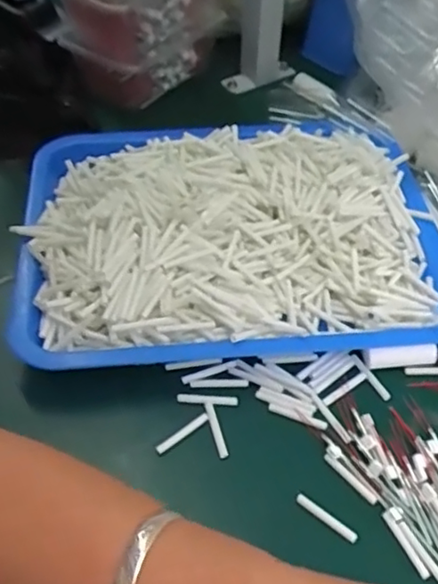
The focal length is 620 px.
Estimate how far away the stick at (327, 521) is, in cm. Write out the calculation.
Edges: (296, 496), (356, 540)
Real span ≈ 4.4 cm
Span in the image = √((356 - 296)² + (540 - 496)²) = 74 px
Depth = focal length · real span / span in the image = 620 · 4.4 / 74 = 36.9 cm
